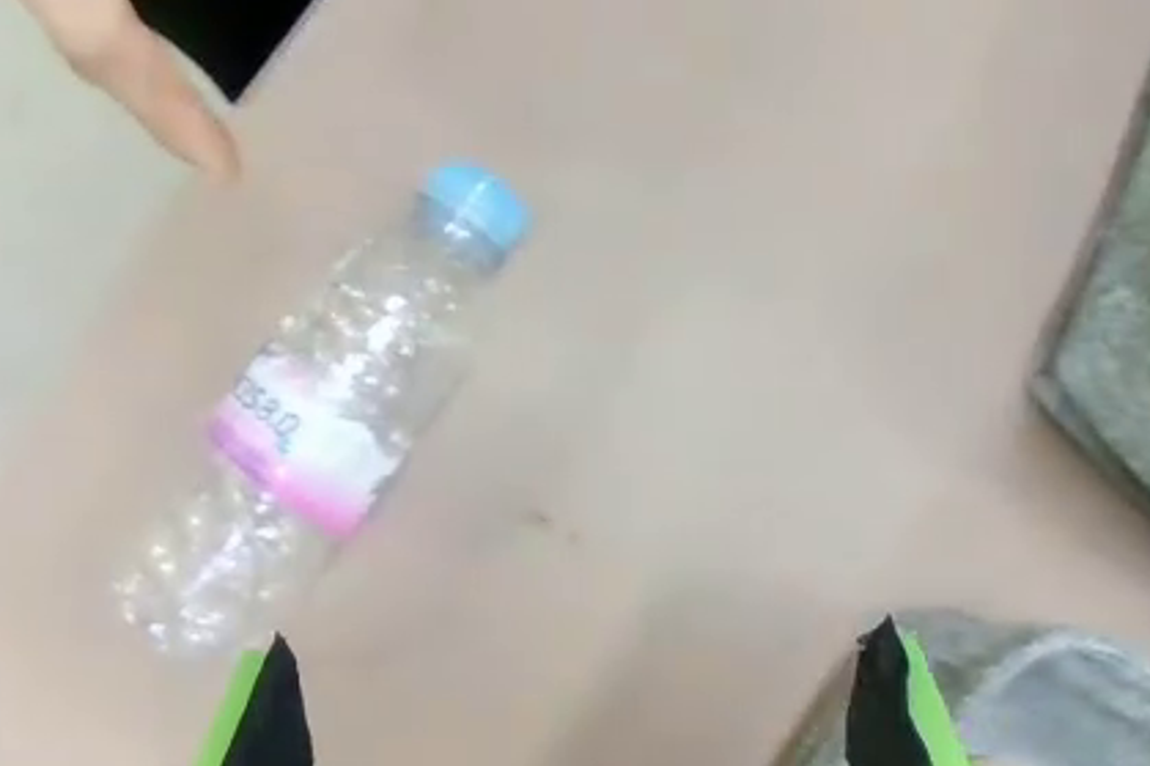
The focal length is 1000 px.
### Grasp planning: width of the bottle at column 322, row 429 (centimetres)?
Around 5.4 cm across.

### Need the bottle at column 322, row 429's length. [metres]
My estimate is 0.170 m.

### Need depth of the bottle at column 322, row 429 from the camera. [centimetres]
It's about 27.1 cm away.

